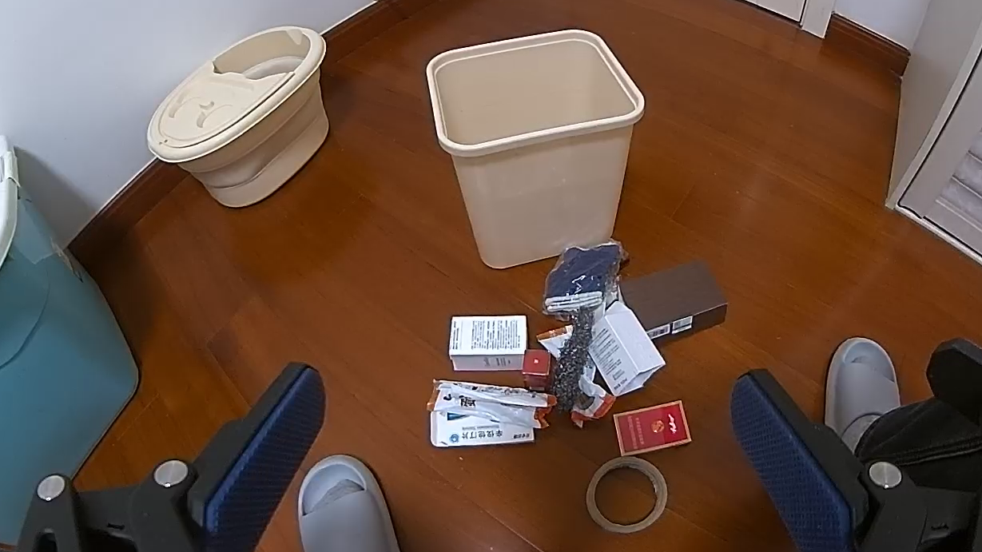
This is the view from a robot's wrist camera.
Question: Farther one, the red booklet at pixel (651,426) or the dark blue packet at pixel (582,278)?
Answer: The dark blue packet

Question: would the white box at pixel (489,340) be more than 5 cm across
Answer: Yes

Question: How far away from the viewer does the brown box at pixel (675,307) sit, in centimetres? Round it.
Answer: 62 cm

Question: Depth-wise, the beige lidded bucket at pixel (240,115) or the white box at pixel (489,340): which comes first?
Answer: The white box

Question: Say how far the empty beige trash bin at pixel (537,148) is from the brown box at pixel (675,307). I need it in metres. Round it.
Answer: 0.28 m

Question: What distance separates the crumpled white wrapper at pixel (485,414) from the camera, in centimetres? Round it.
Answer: 56 cm

